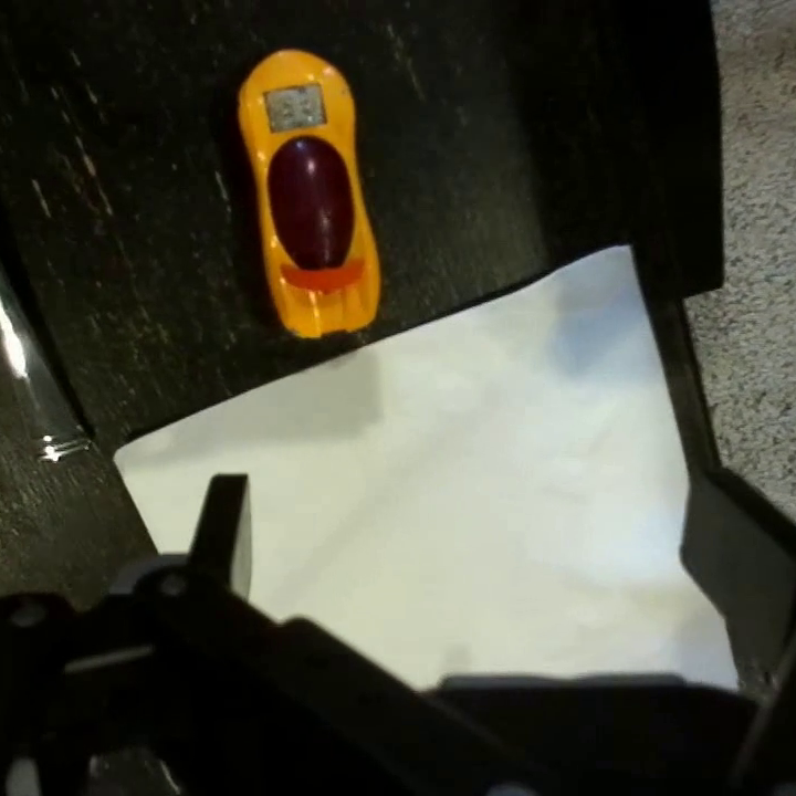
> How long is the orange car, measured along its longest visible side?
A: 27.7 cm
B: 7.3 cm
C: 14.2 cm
B: 7.3 cm
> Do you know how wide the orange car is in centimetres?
2.7 cm
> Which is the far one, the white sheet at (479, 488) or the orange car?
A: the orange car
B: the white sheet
B: the white sheet
